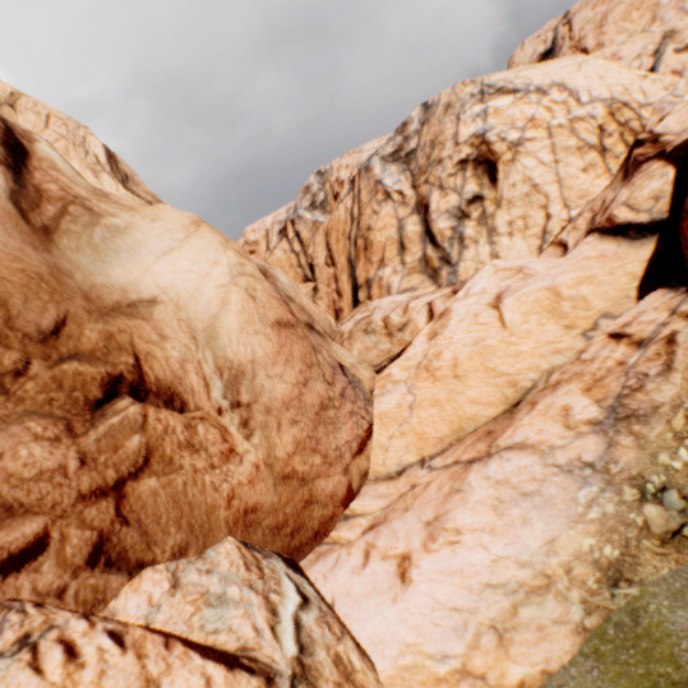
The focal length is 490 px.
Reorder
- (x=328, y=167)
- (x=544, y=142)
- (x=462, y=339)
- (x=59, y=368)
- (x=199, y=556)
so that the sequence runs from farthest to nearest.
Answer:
1. (x=328, y=167)
2. (x=544, y=142)
3. (x=462, y=339)
4. (x=199, y=556)
5. (x=59, y=368)

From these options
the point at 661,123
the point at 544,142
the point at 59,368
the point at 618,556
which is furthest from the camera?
the point at 544,142

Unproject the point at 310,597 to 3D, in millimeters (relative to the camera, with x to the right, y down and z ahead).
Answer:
(-518, 3849, 7109)

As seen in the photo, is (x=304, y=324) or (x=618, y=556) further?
(x=304, y=324)

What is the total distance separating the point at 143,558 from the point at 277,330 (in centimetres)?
474

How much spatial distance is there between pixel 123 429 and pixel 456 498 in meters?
6.02

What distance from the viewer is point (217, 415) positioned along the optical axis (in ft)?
26.0

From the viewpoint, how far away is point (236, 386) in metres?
8.40

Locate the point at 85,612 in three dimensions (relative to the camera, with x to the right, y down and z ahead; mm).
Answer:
(-3089, 3217, 5451)

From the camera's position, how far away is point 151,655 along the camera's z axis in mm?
5064

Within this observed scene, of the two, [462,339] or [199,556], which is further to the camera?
[462,339]

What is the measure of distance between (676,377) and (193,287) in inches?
329

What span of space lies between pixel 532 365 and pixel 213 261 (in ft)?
24.9

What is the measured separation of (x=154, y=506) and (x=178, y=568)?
1.07 meters

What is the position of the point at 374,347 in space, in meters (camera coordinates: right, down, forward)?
(0.94, 0.15, 15.85)

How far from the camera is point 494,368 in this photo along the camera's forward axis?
11936mm

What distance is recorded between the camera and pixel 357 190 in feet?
102

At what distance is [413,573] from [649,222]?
34.8 feet

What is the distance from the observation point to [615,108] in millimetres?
22772

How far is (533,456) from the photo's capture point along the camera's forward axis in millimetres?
8811

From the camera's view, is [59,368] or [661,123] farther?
[661,123]

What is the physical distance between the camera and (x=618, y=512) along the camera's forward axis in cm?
789

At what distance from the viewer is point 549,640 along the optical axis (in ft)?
23.1
